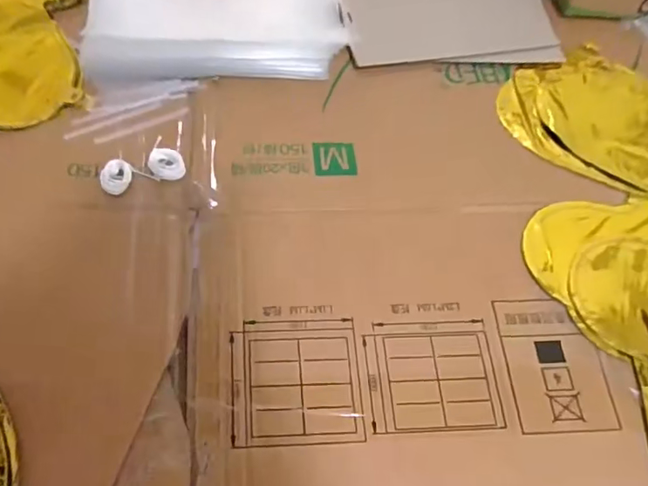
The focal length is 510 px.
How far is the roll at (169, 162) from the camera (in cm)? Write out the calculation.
Edge pixels: (147, 166), (185, 166)
Actual size ~ 2.9 cm
Size in the image = 185 - 147 = 38 px
Depth = focal length * actual size / size in the image = 510 * 2.9 / 38 = 38.9 cm
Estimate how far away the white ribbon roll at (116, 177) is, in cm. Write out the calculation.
Edge pixels: (116, 158), (116, 196)
Actual size ~ 2.8 cm
Size in the image = 196 - 158 = 38 px
Depth = focal length * actual size / size in the image = 510 * 2.8 / 38 = 37.6 cm
